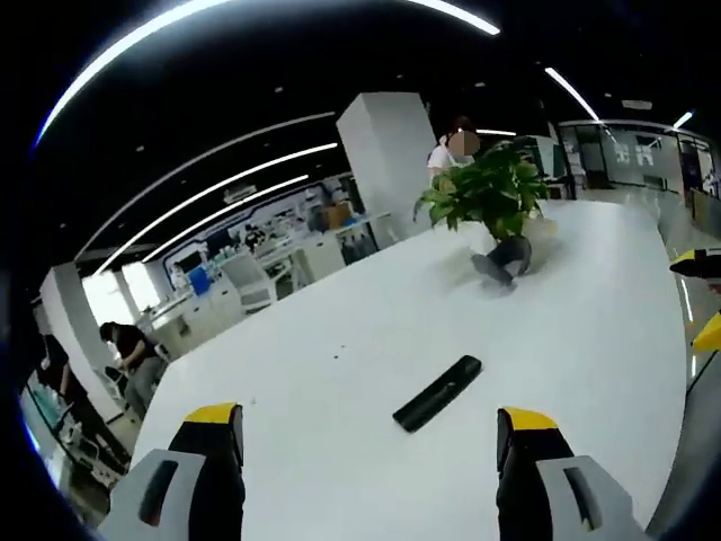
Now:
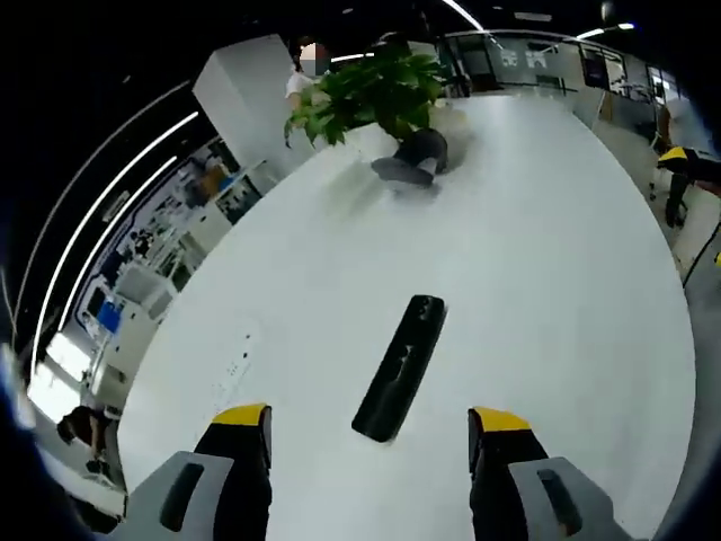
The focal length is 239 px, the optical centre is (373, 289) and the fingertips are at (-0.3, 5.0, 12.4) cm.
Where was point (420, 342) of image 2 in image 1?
[458, 382]
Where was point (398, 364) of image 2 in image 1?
[441, 388]
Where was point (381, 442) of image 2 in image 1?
[408, 429]
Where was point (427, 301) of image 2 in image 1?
[474, 360]
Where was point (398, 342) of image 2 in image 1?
[444, 378]
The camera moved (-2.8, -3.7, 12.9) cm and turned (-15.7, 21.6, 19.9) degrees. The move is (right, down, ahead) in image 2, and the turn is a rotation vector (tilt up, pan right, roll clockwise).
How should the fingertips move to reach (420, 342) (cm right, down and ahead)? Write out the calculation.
Match in image 1: (458, 382)
Lens distortion: too large to triangulate
Depth ≈ 21.9 cm
Right of the camera ≈ 4.5 cm
Down from the camera ≈ 5.0 cm
From the fingertips = (right, down, depth) − fingertips = (4.5, 5.0, 21.9) − (-0.3, 5.0, 12.4) = (4.8, 0.0, 9.5) cm
Is that point where the fingertips would close? no
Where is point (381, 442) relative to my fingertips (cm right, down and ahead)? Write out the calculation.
Match in image 1: (408, 429)
Lens distortion: large, but it mostly cancels out here
Without the rotation = (408, 429) rotated by (15.7, -21.6, -19.9) degrees = (349, 348)
Shift in y = 348 − 442 = -94 px
Pixels from centre = 348 − 289 = 59 px
Depth = (focal length × move down − pixels from centre × move ahead) ÷ shift = (239 × (-3.7) − 59 × 12.9) ÷ (-94) = (-884.3 − 761.1) ÷ (-94) = -1645.4 ÷ (-94) = 17.5 cm
Right of the camera ≈ 0.7 cm
Down from the camera ≈ 13.2 cm
From the fingertips = (right, down, depth) − fingertips = (0.7, 13.2, 17.5) − (-0.3, 5.0, 12.4) = (1.0, 8.2, 5.1) cm
Is that point where the fingertips would close? no
